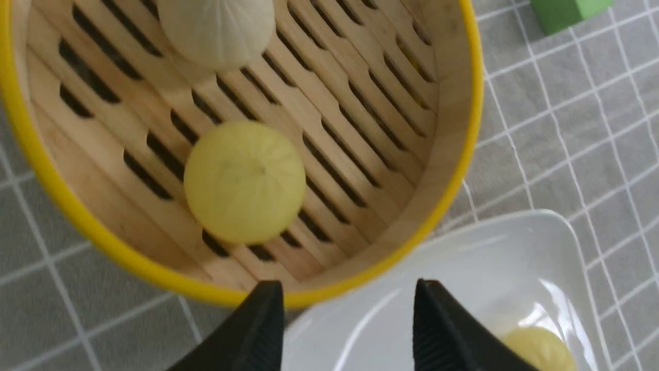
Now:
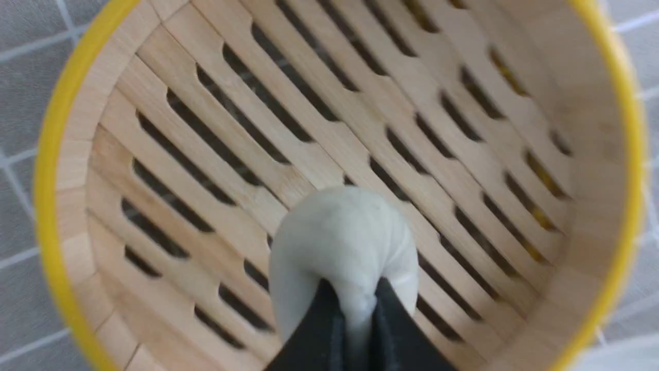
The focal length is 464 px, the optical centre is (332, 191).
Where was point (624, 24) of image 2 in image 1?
out of view
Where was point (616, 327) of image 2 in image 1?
[488, 214]
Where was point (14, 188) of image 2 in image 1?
out of view
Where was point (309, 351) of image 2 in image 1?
on the gripper
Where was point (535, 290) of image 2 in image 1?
[422, 161]
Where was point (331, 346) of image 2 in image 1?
on the gripper
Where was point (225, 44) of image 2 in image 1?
out of view
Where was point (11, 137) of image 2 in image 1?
out of view
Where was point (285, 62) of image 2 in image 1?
out of view
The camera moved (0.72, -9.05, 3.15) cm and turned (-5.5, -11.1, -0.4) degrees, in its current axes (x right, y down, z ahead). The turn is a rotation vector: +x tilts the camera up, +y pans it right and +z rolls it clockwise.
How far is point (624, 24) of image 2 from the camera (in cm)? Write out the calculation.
In image 1: out of view, so can't triangulate
Depth by eye ≈ 26.0 cm
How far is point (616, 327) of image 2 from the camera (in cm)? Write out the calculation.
In image 1: (488, 214)
Lens distortion: small
Without the rotation = (488, 214) rotated by (5.5, 11.1, 0.4) degrees = (596, 171)
Parallax in y = 171 - 327 = -156 px
Pixels from centre = 171 - 191 = -20 px
Depth = (focal length × move down - pixels from centre × move ahead) / parallax = (464 × (-9.05) - (-20) × 3.15) / (-156) = (-4199.2 - (-63)) / (-156) = -4136.2 / (-156) = 26.5 cm
